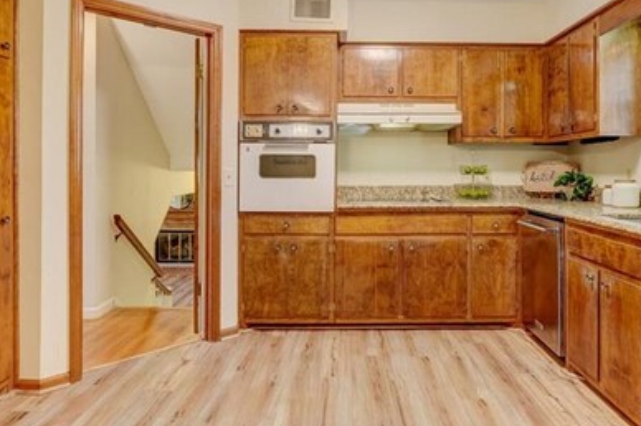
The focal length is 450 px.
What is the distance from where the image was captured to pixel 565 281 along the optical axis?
2.57 meters

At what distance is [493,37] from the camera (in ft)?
11.7

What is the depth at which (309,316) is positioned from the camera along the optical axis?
3374mm

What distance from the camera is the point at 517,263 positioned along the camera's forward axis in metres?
3.25

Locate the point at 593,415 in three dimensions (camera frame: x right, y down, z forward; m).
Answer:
(1.30, 0.94, 2.15)

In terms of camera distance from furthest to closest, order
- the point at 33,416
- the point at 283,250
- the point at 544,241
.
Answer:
the point at 283,250, the point at 544,241, the point at 33,416

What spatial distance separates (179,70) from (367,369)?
3231 mm

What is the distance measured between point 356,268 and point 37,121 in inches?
84.5

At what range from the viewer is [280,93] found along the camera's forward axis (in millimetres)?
3284

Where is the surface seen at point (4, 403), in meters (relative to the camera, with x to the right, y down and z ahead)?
(-1.56, 0.93, 2.51)

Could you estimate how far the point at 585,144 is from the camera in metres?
3.43

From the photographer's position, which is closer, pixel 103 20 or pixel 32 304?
pixel 32 304

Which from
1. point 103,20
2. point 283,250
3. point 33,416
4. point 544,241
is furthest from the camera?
point 103,20

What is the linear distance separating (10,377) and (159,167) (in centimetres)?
286

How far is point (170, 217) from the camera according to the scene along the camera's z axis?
6597 millimetres

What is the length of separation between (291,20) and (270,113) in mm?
697

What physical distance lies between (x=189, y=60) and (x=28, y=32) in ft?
6.08

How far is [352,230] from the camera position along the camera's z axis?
10.9ft

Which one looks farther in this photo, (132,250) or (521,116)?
(132,250)

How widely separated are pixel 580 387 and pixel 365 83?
249cm

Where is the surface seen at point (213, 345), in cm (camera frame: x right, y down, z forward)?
(-69, 86, 318)

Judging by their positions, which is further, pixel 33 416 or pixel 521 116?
pixel 521 116

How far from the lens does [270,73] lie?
328 cm
